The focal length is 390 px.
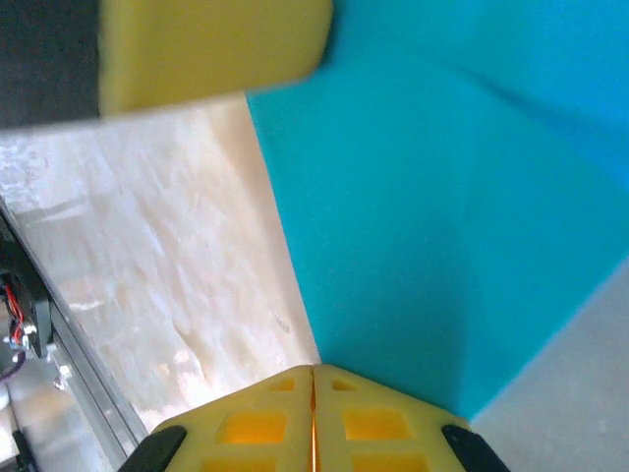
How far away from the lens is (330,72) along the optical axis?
7.4 centimetres

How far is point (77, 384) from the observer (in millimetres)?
276

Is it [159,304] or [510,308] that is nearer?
[510,308]

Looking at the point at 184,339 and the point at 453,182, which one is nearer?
the point at 453,182

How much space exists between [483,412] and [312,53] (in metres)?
0.07

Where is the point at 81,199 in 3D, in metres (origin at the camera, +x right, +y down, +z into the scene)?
(-0.115, -0.020, 0.188)

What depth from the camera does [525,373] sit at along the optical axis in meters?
0.06

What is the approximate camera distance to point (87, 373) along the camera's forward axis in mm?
249

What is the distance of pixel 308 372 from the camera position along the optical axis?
0.09m

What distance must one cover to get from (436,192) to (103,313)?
0.19 meters

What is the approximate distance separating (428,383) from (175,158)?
9.6cm

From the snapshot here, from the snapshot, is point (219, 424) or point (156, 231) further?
point (156, 231)

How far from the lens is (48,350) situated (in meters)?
0.31

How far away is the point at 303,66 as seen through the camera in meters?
0.07

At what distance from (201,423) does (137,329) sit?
4.86 inches

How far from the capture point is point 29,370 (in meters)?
0.41

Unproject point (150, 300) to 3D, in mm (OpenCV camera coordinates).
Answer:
(-66, 24, 155)

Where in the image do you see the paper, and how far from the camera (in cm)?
(423, 226), 6.8 cm
